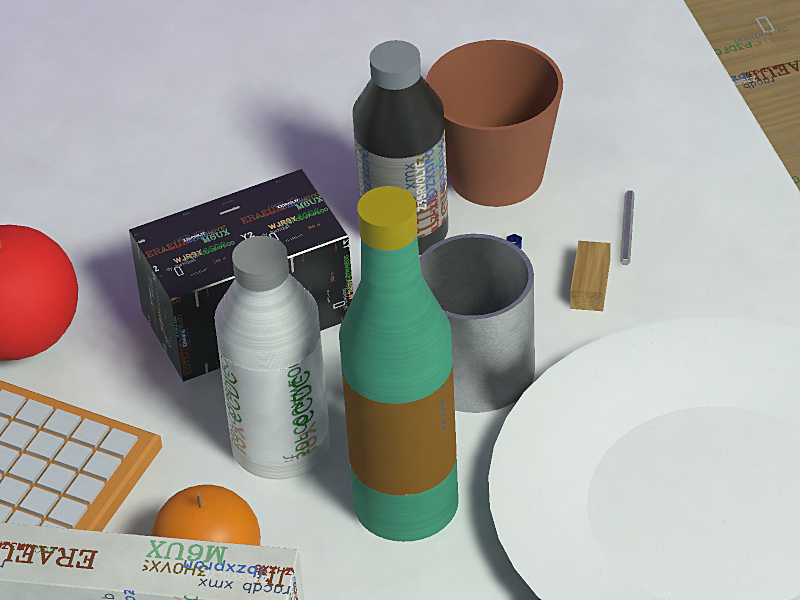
Q1. Does the bottle at pixel 398,380 have a width larger than 0.03 m? Answer yes or no.
A1. Yes.

Q2. Tell me how far into the scene the bottle at pixel 398,380 sits, measured from the camera.
A2. Approx. 1.41 m.

Q3. I'd like the distance from the camera to the mug at pixel 487,339.
A3. Approx. 1.53 m.

